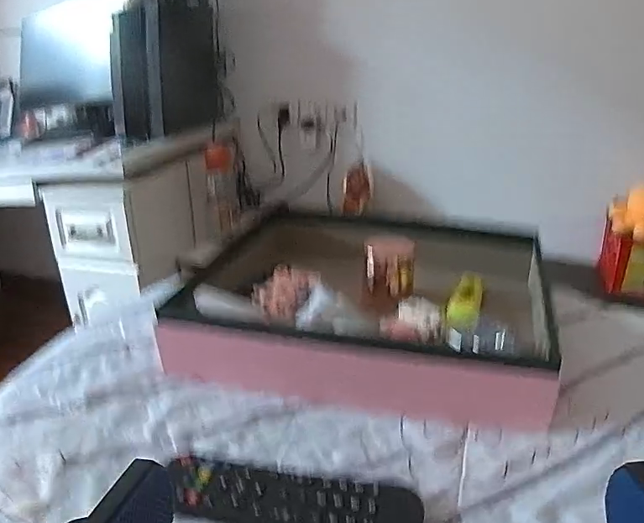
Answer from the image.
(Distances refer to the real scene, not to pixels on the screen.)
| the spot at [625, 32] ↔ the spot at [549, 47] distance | 8.4 inches |
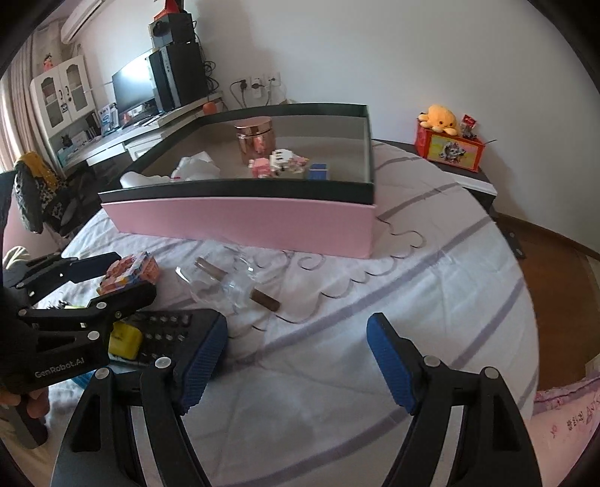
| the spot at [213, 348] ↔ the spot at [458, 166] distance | 46.7 inches |
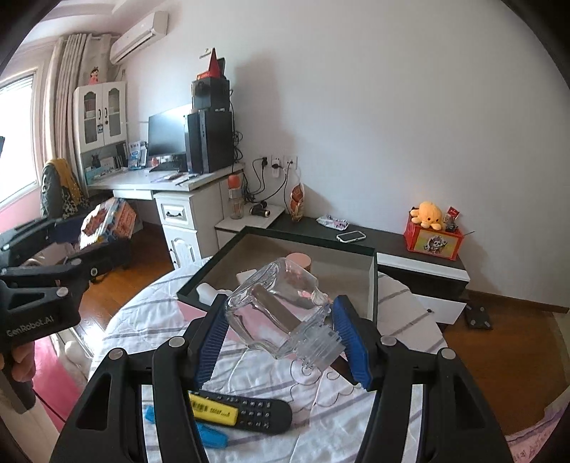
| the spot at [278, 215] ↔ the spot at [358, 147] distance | 24.6 inches |
